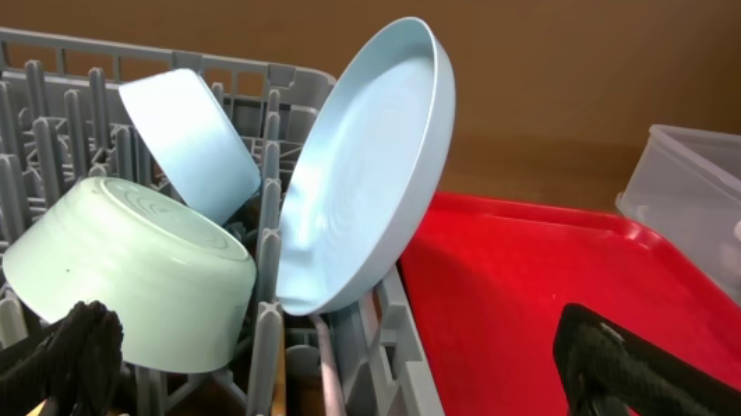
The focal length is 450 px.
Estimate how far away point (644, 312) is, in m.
0.383
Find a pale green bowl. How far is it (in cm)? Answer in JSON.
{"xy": [119, 249], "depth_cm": 18.0}
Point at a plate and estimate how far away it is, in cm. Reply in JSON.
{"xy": [376, 147], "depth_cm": 29.9}
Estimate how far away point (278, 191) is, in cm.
29.0
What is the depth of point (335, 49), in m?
0.590
